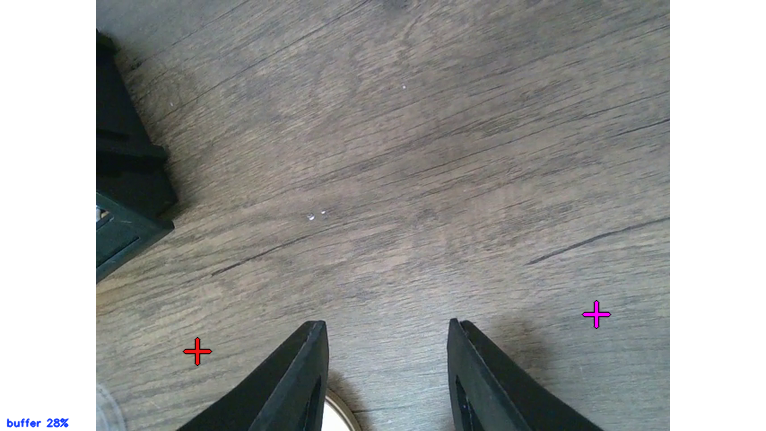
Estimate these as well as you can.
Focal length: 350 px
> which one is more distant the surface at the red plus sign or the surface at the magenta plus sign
the surface at the red plus sign
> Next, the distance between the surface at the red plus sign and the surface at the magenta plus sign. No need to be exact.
24 cm
